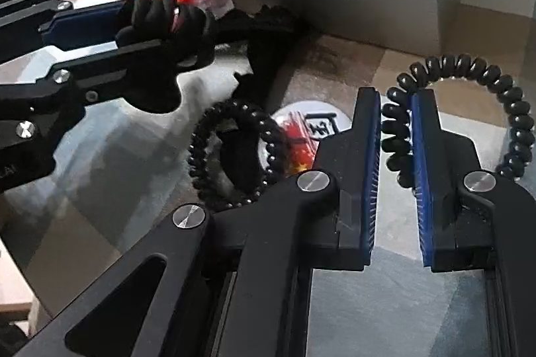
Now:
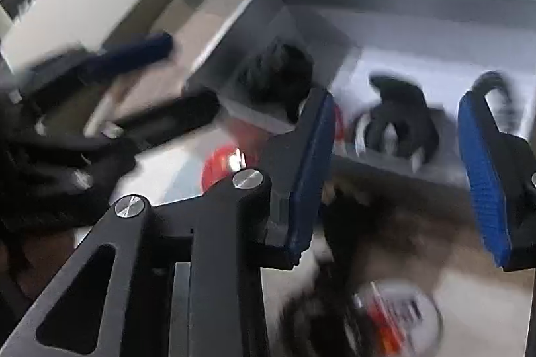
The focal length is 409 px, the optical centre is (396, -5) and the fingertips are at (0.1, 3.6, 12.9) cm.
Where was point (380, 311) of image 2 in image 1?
[297, 127]
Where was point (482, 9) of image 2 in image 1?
out of view
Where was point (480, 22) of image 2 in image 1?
out of view
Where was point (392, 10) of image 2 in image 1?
out of view
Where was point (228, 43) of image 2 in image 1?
out of view
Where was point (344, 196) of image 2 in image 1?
[269, 11]
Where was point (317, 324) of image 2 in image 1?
[230, 141]
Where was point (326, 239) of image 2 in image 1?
[247, 55]
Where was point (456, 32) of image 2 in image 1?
out of view
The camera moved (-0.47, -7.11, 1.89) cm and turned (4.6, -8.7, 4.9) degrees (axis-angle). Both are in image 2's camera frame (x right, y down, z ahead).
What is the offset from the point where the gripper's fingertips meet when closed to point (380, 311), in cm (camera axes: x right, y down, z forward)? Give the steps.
Match in image 1: (297, 127)
Lens distortion: too large to triangulate
Depth ~ 14.5 cm
Right of the camera ~ -0.7 cm
Down from the camera ~ 14.4 cm
Offset = (right, down, depth) - fingertips = (-0.7, 14.4, 14.5) - (0.1, 3.6, 12.9) = (-0.8, 10.8, 1.6) cm
Between the fingers? no
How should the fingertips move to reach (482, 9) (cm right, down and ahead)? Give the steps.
Match in image 1: out of view, so can't triangulate
Depth ~ 20.6 cm
Right of the camera = (x - centre x) * depth / focal length = (482 - 396) * 20.6 / 409 = 4.3 cm
Down from the camera = (y - centre y) * depth / focal length = (9 - (-5)) * 20.6 / 409 = 0.7 cm
Offset = (right, down, depth) - fingertips = (4.3, 0.7, 20.6) - (0.1, 3.6, 12.9) = (4.2, -2.9, 7.7) cm
Between the fingers? no
